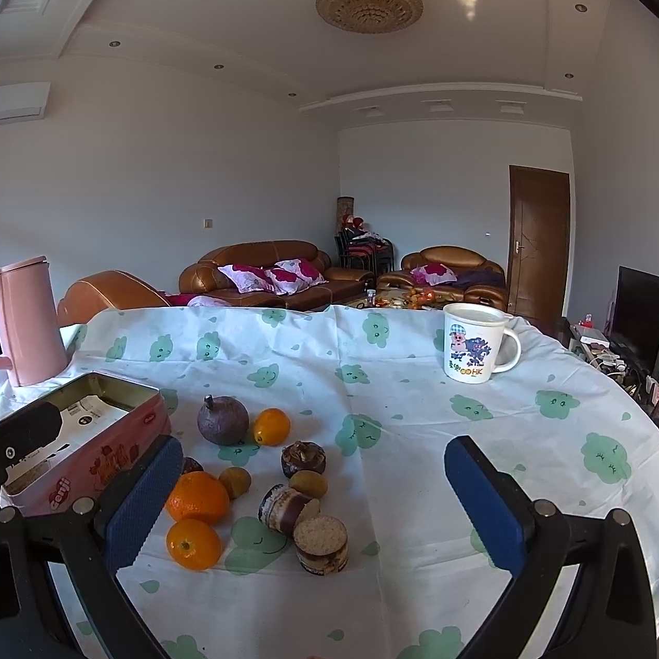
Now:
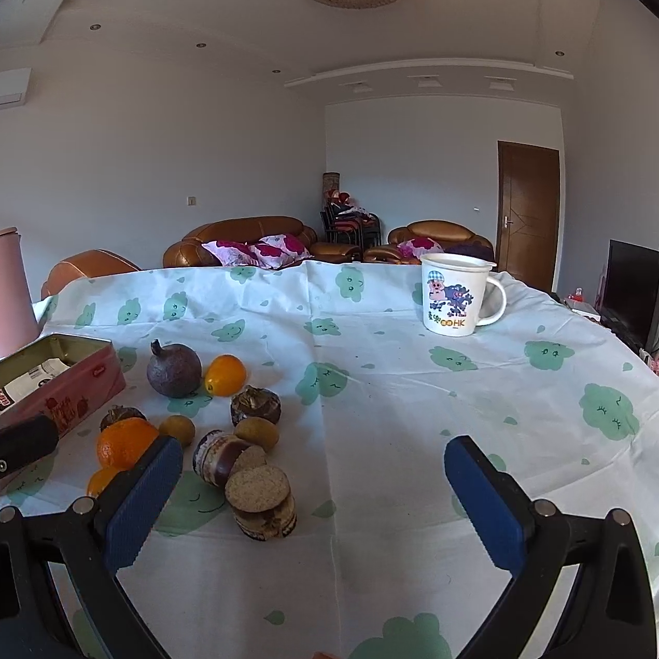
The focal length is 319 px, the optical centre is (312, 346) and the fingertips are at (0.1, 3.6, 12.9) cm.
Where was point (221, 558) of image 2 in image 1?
[287, 591]
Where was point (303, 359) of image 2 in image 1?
[338, 409]
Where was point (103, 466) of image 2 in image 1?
[176, 519]
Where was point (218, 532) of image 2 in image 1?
[282, 570]
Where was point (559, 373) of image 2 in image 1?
[565, 422]
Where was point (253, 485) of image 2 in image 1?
[317, 533]
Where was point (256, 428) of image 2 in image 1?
[309, 481]
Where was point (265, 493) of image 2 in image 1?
[328, 539]
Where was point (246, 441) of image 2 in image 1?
[303, 494]
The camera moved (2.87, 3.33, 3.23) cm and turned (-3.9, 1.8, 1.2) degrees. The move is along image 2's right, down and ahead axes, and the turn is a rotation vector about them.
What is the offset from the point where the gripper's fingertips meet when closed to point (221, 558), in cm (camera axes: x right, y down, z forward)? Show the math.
Same point in image 1: (287, 591)
Lens distortion: too large to triangulate
Depth by eye: about 12.9 cm
Right of the camera: about -4.6 cm
Down from the camera: about 10.6 cm
From the fingertips = (right, down, depth) - fingertips = (-4.6, 10.6, 12.9) - (0.1, 3.6, 12.9) = (-4.7, 7.0, 0.0) cm
Would closing now pinch that exact spot? no
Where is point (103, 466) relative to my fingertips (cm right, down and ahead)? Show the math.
Same point in image 1: (176, 519)
Lens distortion: too large to triangulate
Depth by eye: about 15.8 cm
Right of the camera: about -13.1 cm
Down from the camera: about 7.6 cm
From the fingertips = (right, down, depth) - fingertips = (-13.1, 7.6, 15.8) - (0.1, 3.6, 12.9) = (-13.2, 4.0, 2.9) cm
Would closing now pinch that exact spot? no
